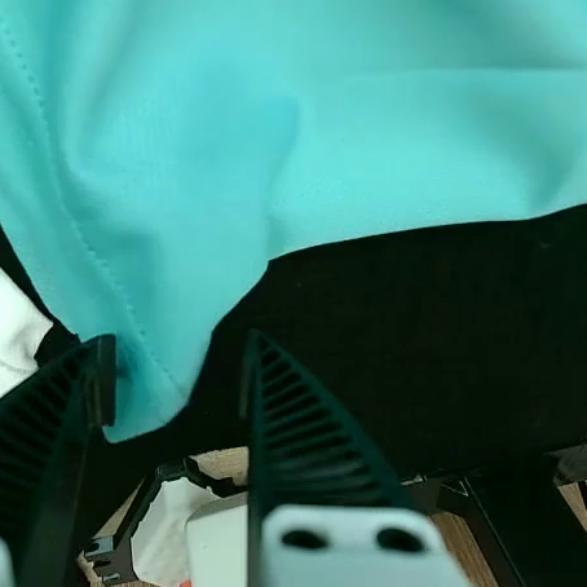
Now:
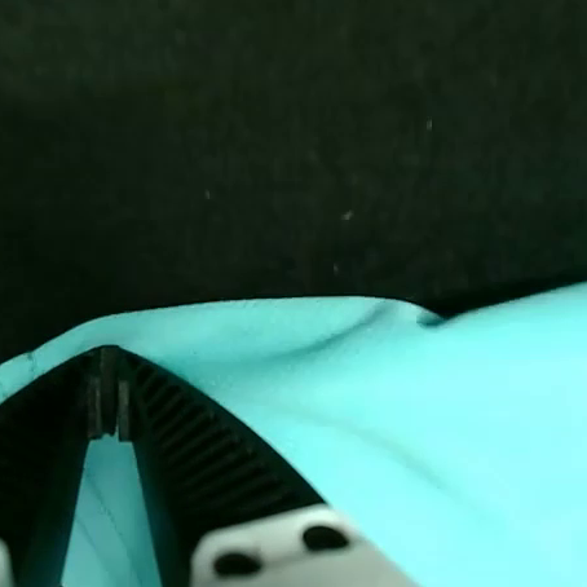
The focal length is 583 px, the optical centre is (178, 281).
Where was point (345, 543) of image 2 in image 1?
on the gripper
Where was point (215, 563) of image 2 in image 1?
moved
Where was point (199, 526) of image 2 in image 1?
on the gripper
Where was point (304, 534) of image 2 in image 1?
on the gripper
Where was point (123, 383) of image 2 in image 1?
on the gripper
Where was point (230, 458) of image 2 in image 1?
on the gripper
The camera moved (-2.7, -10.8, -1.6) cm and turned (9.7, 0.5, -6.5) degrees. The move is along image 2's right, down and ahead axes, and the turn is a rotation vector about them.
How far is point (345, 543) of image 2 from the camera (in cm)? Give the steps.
In image 1: it moves with the camera, so can't triangulate
Depth ≈ 7.7 cm
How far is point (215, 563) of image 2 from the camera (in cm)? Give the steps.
In image 1: it moved, so can't triangulate
Depth ≈ 7.5 cm
